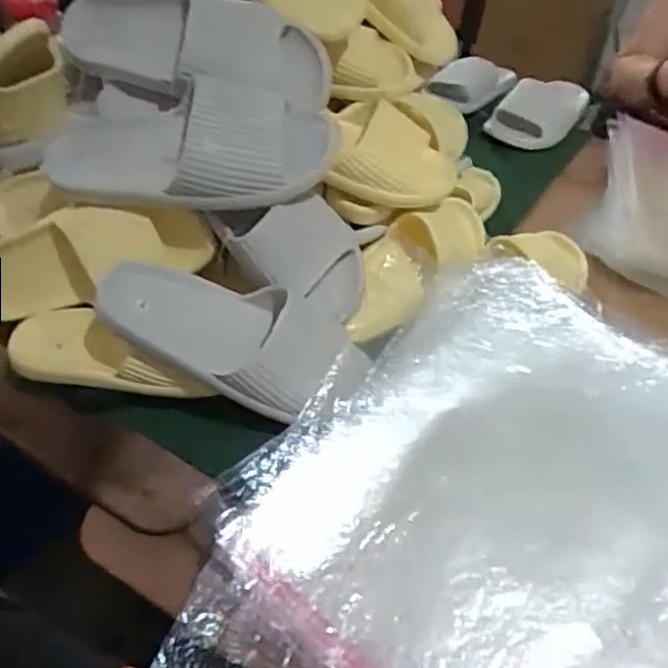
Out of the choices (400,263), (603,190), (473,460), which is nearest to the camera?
(473,460)

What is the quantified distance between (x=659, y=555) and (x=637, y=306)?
1.252ft

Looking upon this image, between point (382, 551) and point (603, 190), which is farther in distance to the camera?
point (603, 190)

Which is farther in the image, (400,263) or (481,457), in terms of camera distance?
(400,263)

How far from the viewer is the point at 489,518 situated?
0.521m

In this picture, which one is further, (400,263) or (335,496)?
(400,263)

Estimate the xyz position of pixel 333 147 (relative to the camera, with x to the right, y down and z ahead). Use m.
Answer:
(0.000, -0.173, 0.616)

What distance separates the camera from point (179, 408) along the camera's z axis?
2.095ft

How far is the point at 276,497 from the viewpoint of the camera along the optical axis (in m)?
0.512

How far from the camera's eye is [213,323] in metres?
0.592

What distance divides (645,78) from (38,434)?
112.8 centimetres

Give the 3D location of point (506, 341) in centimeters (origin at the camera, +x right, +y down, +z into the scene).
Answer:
(16.1, 0.7, 62.2)

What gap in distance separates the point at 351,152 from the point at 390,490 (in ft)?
1.095

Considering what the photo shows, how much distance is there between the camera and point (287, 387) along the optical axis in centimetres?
58.0

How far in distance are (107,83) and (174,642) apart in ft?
1.784

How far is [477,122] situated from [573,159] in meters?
0.160

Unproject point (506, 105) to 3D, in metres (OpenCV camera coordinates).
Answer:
(0.270, -0.358, 1.040)

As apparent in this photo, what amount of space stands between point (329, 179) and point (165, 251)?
0.599ft

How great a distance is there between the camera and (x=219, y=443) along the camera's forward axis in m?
0.642

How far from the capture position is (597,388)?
0.596 meters

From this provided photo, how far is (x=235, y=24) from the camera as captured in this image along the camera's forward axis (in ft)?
2.154

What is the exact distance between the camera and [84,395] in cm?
65.1

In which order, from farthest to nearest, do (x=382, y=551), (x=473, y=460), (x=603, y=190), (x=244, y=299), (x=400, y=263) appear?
(x=603, y=190)
(x=400, y=263)
(x=244, y=299)
(x=473, y=460)
(x=382, y=551)
